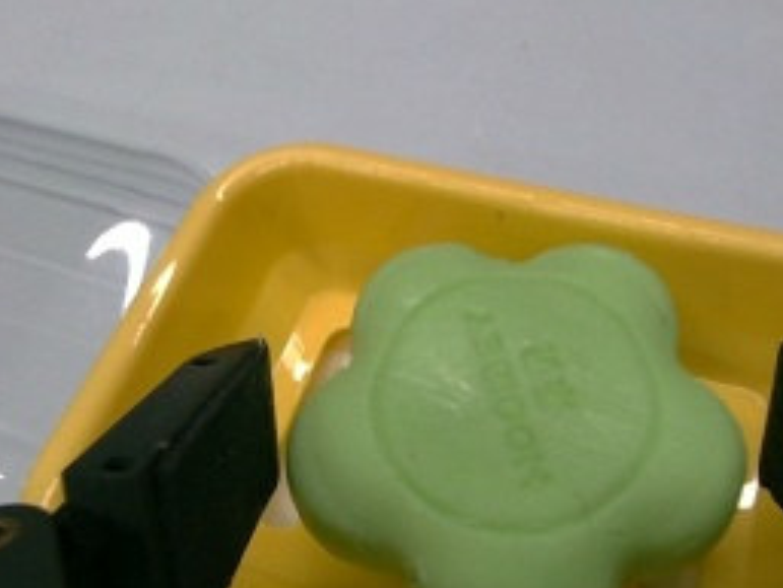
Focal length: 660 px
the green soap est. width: 5.9 centimetres
